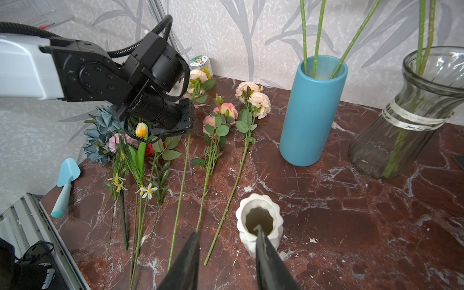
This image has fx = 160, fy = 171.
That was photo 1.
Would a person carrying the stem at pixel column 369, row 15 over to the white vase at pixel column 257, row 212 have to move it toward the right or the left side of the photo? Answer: left
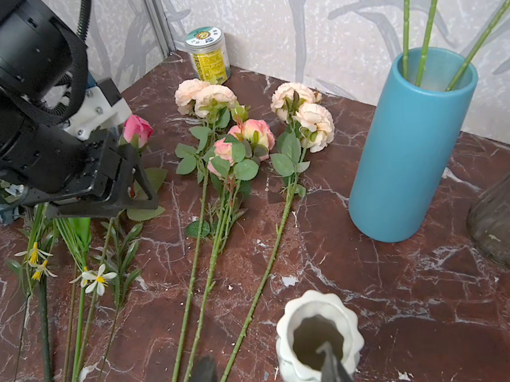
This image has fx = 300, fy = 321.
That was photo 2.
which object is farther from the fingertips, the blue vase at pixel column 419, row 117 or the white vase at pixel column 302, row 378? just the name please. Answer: the blue vase
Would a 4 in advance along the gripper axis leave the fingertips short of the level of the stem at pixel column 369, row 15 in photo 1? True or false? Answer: true
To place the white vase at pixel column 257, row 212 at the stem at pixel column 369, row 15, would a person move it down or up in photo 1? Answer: up
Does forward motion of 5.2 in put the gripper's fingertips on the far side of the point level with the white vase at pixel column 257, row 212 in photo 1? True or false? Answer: true
